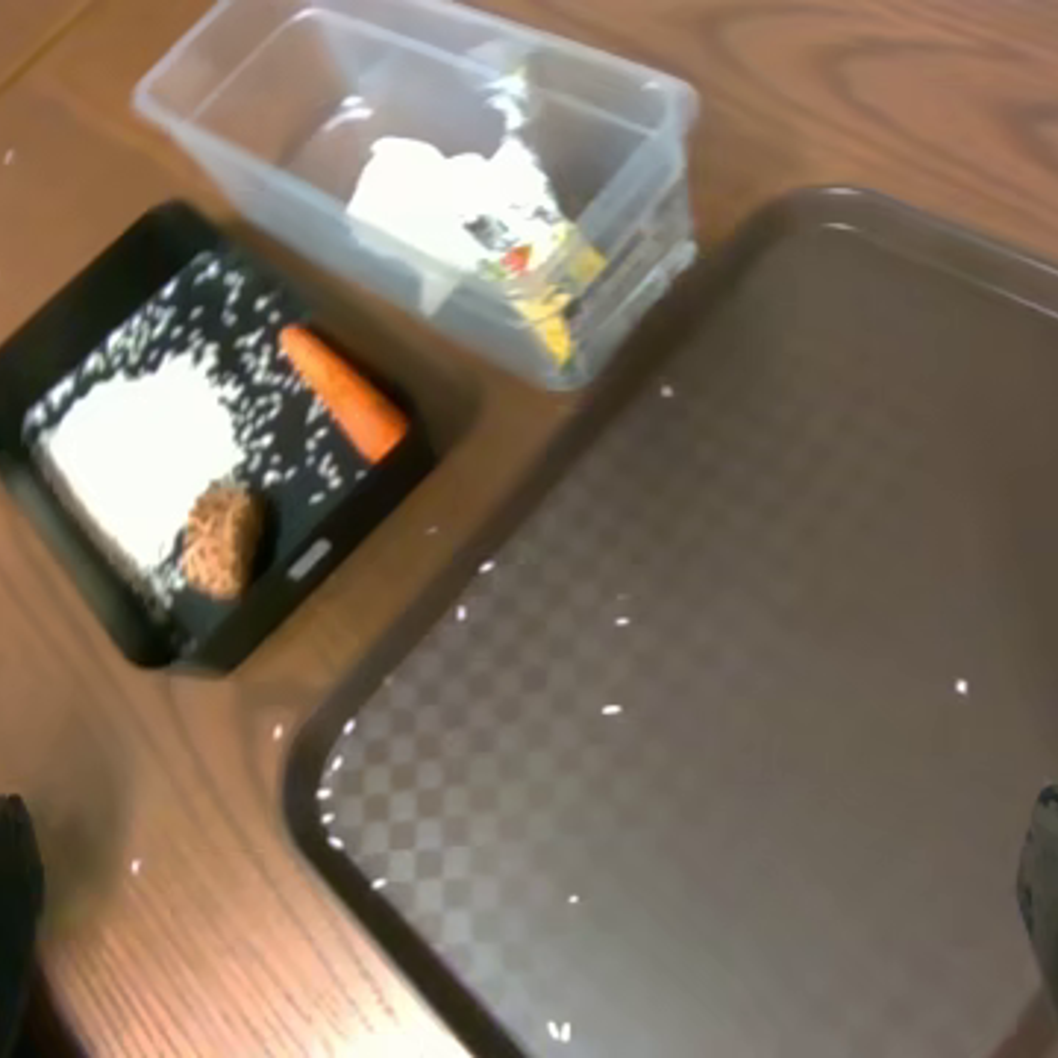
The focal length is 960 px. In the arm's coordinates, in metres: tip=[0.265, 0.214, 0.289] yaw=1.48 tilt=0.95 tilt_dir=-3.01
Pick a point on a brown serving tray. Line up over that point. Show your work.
Brown serving tray: at (968, 542)
Where the gripper would land: (776, 988)
Offset right in the image ~ 0.094 m
Offset up in the image ~ 0.164 m
Image right, in the arm's axes = (cos(yaw), sin(yaw)) = (cos(1.48), sin(1.48)) = (0.091, 0.996)
Image up, in the arm's axes = (-sin(yaw), cos(yaw)) = (-0.996, 0.091)
Move = offset right * image right + offset up * image up = 0.094 * (0.091, 0.996) + 0.164 * (-0.996, 0.091) = (-0.155, 0.109) m
Target = tip + move = (0.265, 0.214) + (-0.155, 0.109) = (0.110, 0.323) m
Distance to move = sqrt((-0.155)**2 + 0.109**2) = 0.189 m
Lined up before moving (within 0.02 m)? 0.189 >= 0.02, so no
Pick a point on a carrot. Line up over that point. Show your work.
Carrot: at (374, 424)
Where the gripper would land: (776, 988)
Offset right in the image ~ -0.165 m
Offset up in the image ~ 0.251 m
Image right, in the arm's axes = (cos(yaw), sin(yaw)) = (cos(1.48), sin(1.48)) = (0.091, 0.996)
Image up, in the arm's axes = (-sin(yaw), cos(yaw)) = (-0.996, 0.091)
Move = offset right * image right + offset up * image up = -0.165 * (0.091, 0.996) + 0.251 * (-0.996, 0.091) = (-0.265, -0.141) m
Target = tip + move = (0.265, 0.214) + (-0.265, -0.141) = (0.000, 0.073) m
Distance to move = sqrt((-0.265)**2 + (-0.141)**2) = 0.300 m
Lined up before moving (within 0.02 m)? 0.300 >= 0.02, so no
